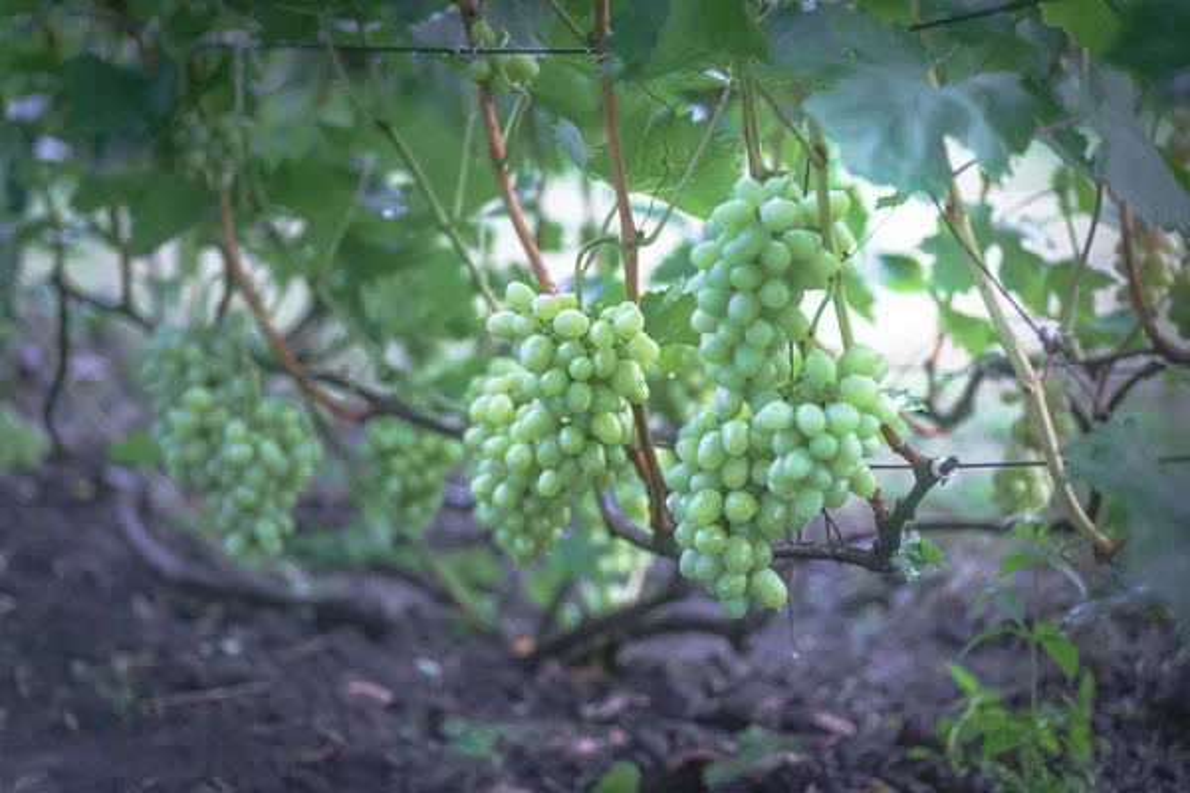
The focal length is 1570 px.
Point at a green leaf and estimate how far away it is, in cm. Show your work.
Pixel: (925, 125)
Edge pixels: (810, 113), (1036, 123)
Size in pixels = √((1036 - 810)² + (123 - 113)²) = 226 px
Actual size ≈ 14.8 cm
Distance = focal length · actual size / size in pixels = 1570 · 14.8 / 226 = 102.8 cm
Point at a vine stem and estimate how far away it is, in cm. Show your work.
Pixel: (1022, 377)
Edge pixels: (951, 183), (1097, 560)
Size in pixels = √((1097 - 951)² + (560 - 183)²) = 404 px
Actual size ≈ 31.9 cm
Distance = focal length · actual size / size in pixels = 1570 · 31.9 / 404 = 124.0 cm
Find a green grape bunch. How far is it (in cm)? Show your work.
Pixel: (554, 413)
Edge pixels: (508, 550), (590, 314)
Size in pixels = √((590 - 508)² + (550 - 314)²) = 250 px
Actual size ≈ 19.0 cm
Distance = focal length · actual size / size in pixels = 1570 · 19.0 / 250 = 119.3 cm
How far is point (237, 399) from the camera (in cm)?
166.5
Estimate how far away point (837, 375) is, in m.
1.10
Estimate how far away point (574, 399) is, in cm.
115.9
